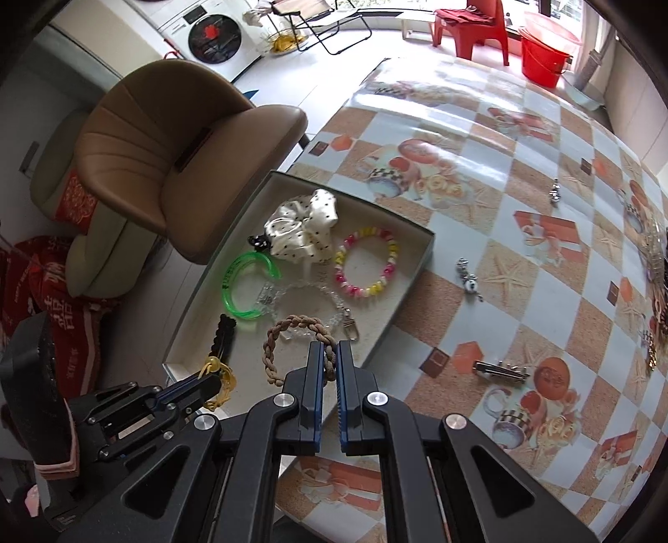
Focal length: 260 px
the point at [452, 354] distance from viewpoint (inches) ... 8.5
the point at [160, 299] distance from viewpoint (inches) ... 46.8
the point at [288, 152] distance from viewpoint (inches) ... 22.9
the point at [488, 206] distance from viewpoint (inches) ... 9.2
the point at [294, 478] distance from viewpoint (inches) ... 9.0
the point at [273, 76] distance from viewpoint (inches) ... 56.1
